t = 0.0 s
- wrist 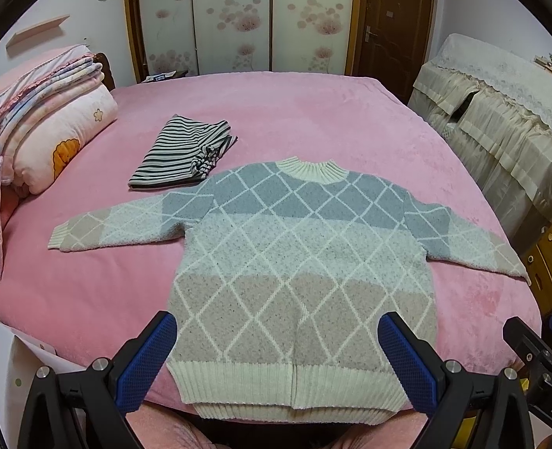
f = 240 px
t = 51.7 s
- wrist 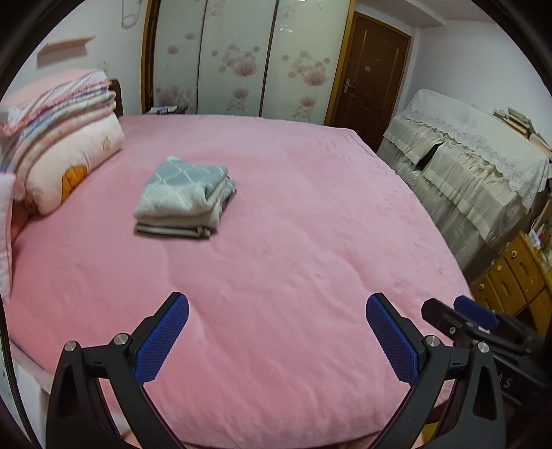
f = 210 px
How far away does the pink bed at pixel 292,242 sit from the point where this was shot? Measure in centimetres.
52.8

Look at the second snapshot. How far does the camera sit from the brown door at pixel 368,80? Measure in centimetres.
214.2

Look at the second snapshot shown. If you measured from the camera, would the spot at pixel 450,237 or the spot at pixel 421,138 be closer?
spot at pixel 450,237

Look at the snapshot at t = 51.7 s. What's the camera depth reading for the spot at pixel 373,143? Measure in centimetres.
281.2

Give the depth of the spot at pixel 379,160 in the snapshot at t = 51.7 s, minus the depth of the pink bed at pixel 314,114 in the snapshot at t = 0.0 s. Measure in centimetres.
24.0

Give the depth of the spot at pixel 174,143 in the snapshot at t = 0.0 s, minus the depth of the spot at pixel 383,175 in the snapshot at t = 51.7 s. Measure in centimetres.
-31.6

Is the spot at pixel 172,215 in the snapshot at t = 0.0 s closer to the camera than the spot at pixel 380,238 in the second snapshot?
Yep

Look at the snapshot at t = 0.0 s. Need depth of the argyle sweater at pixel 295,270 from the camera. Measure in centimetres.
37.7

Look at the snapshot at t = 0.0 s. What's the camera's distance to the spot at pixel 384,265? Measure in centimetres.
38.6

